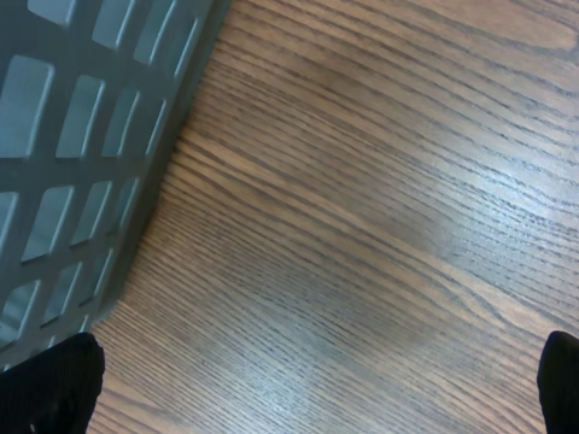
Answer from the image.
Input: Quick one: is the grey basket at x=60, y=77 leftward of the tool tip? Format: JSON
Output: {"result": true}
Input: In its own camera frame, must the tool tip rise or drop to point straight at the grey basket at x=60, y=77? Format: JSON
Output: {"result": "up"}
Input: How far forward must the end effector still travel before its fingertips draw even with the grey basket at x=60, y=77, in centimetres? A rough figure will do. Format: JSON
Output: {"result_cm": 6}
